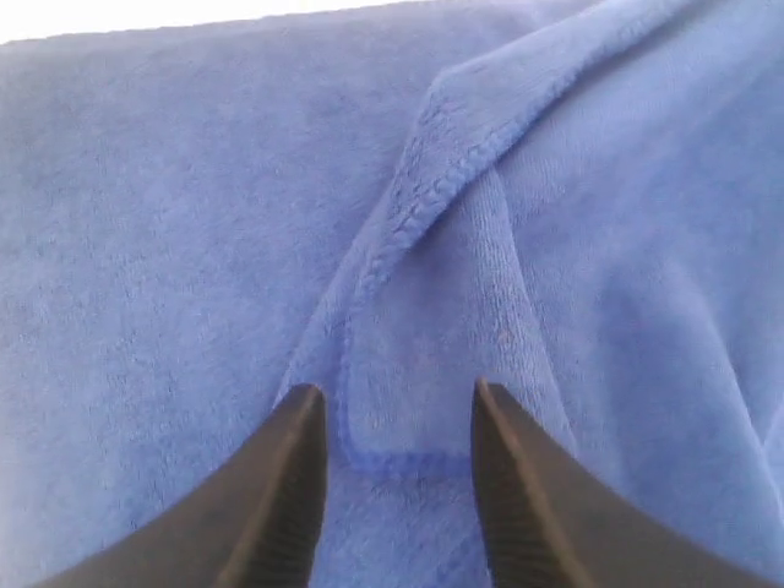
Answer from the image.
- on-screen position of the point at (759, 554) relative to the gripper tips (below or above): below
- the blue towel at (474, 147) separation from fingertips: 88 millimeters
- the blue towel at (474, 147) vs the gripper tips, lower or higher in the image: higher
